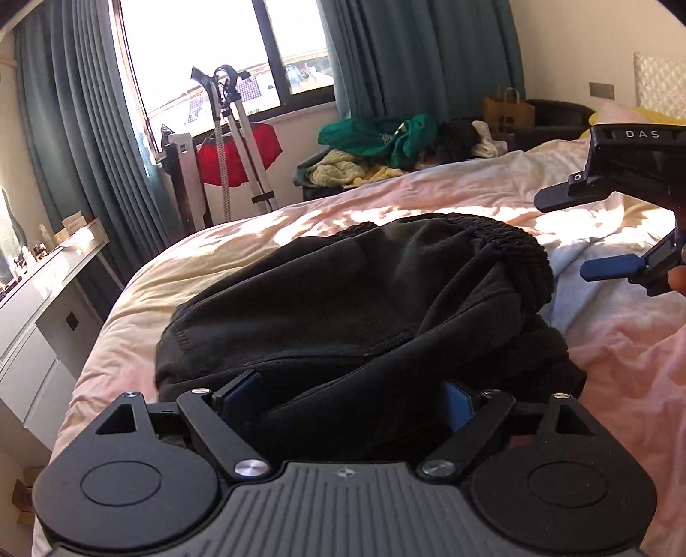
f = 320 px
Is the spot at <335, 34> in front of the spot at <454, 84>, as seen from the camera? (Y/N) Y
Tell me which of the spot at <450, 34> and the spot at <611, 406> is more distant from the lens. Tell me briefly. Looks like the spot at <450, 34>.
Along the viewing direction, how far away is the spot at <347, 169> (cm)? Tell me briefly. Roughly 144 cm from the viewpoint.
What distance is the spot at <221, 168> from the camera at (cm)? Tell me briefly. The depth is 110 cm.
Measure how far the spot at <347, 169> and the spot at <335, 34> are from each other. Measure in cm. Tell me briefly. About 78 cm.
